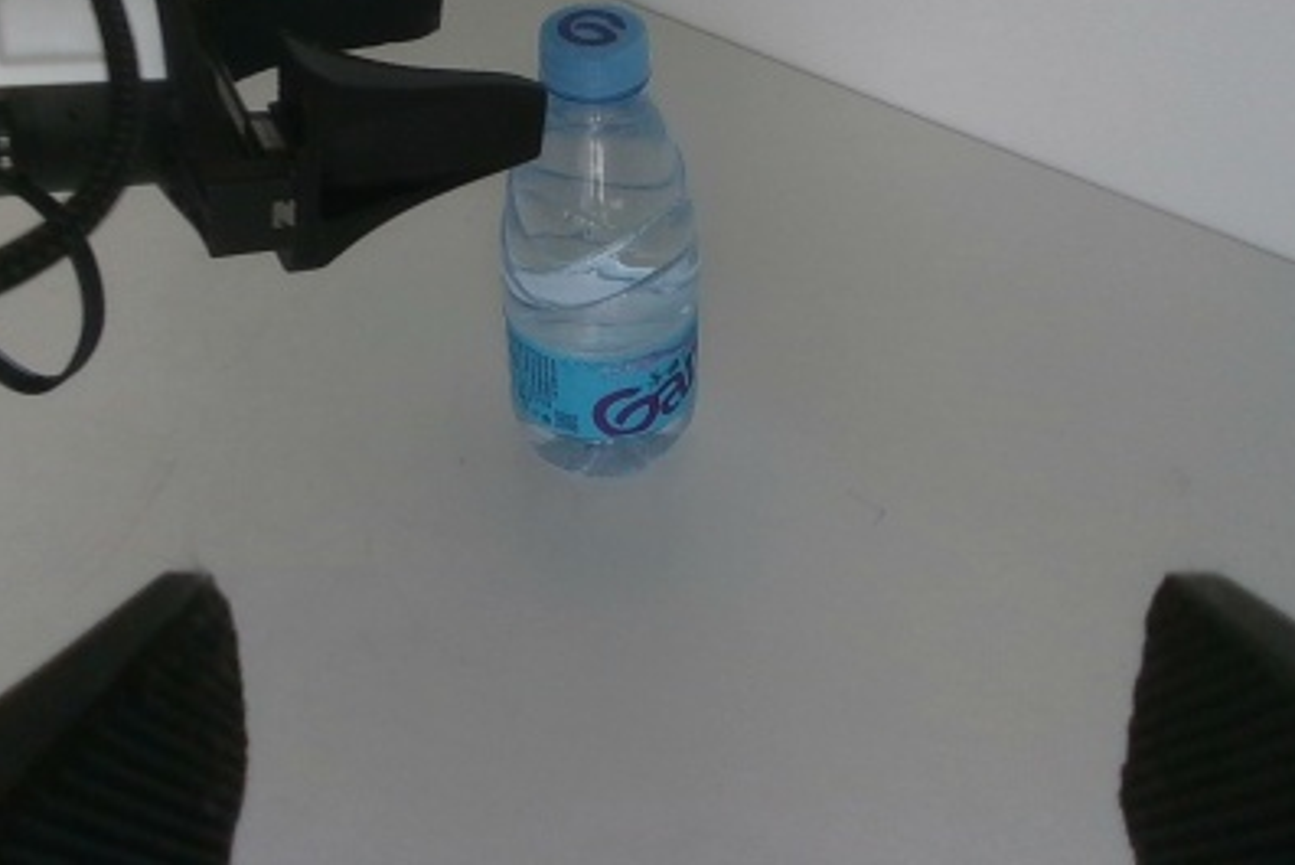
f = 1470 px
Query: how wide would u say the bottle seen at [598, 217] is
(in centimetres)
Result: Just about 5.9 cm.
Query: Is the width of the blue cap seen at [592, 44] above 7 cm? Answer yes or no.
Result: No.
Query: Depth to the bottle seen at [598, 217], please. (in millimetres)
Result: Roughly 435 mm.
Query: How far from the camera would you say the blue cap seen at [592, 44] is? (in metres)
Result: It's roughly 0.420 m from the lens.
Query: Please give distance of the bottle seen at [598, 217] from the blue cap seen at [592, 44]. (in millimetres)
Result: Roughly 51 mm in a straight line.
